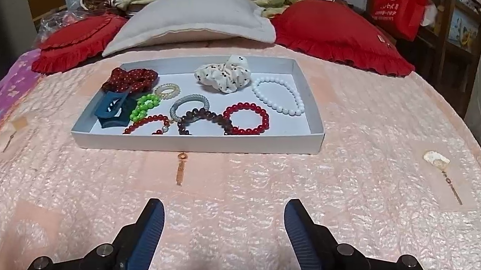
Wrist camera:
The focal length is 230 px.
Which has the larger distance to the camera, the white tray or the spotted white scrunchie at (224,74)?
the spotted white scrunchie

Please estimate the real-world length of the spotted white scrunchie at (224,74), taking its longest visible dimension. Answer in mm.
roughly 80 millimetres

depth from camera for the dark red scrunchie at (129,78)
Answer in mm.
roughly 379 millimetres

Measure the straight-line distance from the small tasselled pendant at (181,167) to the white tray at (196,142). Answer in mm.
roughly 34 millimetres

